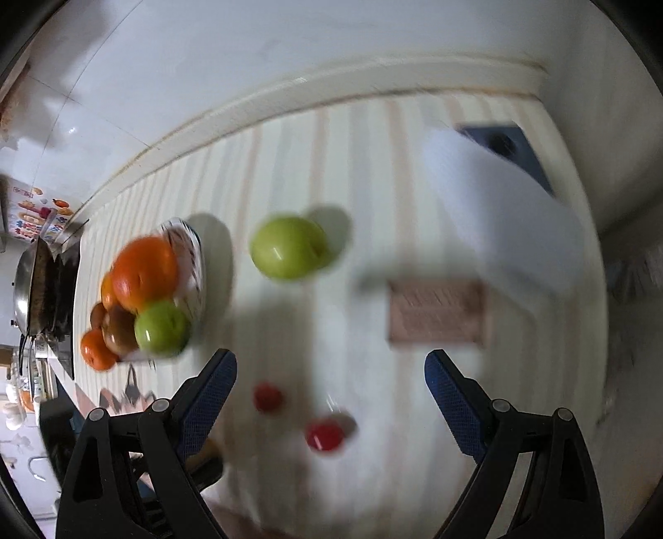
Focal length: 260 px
Query: What distance separates the loose green apple located at [288, 247] from the surface at [480, 365]? A rough figure will do.
Result: 16 cm.
Query: What distance separates the surface at [365, 335] from the surface at [468, 241]? A rough figure will do.
Result: 10 cm.
Query: What distance separates the surface at [265, 444] from the surface at [352, 287]? A rough figure will do.
Result: 16 cm.
Query: What distance separates the surface at [331, 76] from the surface at [261, 289]? A rough figure will do.
Result: 23 cm.
